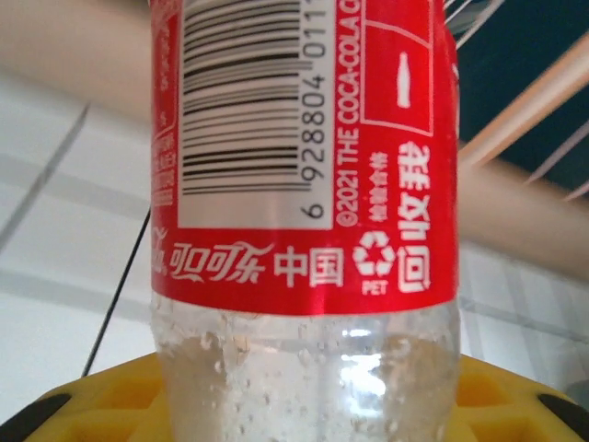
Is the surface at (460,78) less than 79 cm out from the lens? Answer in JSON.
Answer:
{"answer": true}
